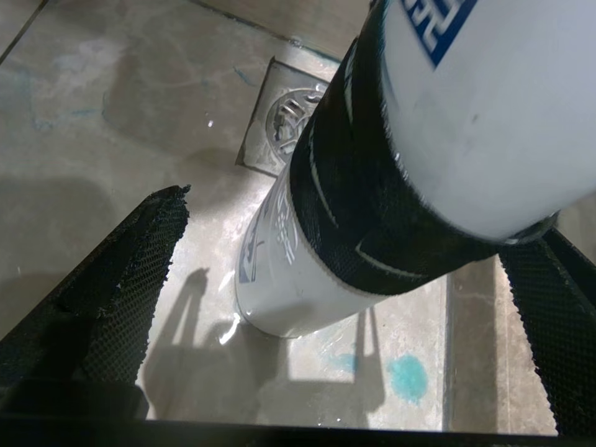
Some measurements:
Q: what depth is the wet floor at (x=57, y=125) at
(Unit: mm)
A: Around 249 millimeters.
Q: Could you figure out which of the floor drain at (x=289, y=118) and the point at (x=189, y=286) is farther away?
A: The floor drain at (x=289, y=118).
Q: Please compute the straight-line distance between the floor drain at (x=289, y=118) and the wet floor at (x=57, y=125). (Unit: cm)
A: Around 15.5 centimeters.
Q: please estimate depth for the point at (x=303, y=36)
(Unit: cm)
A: Around 31.9 centimeters.
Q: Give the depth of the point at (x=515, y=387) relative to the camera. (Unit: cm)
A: Around 22.9 centimeters.
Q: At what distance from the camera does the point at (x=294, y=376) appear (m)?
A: Around 0.238 meters.
